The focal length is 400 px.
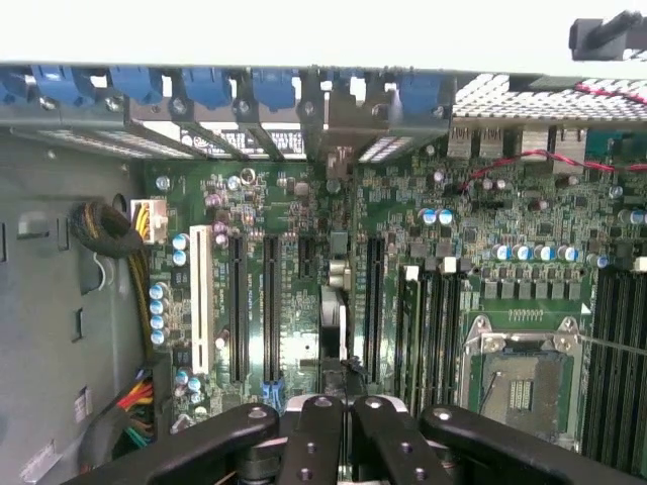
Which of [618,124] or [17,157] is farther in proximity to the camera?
[618,124]

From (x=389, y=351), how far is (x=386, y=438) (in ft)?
0.522

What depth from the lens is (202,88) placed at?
0.366 feet

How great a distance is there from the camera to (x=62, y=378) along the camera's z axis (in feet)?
0.558

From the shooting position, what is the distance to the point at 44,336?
16.0 centimetres

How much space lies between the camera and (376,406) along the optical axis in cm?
10.7

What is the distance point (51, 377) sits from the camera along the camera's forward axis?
0.537 ft

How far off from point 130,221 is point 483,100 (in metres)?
0.190

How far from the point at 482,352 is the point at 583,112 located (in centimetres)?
14.3

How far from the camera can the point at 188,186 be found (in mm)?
233

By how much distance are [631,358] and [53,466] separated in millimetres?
318

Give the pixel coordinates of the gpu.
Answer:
(334,318)

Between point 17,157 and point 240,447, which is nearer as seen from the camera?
point 240,447

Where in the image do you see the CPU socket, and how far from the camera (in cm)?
(521, 379), 24.7 cm

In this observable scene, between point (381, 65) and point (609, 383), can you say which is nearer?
point (381, 65)

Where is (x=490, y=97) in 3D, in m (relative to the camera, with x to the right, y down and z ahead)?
(0.069, -0.061, 0.162)

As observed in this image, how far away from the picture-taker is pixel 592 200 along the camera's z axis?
0.238m

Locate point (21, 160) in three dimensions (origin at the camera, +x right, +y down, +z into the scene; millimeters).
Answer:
(-110, -32, 143)

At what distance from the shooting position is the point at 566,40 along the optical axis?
0.084m
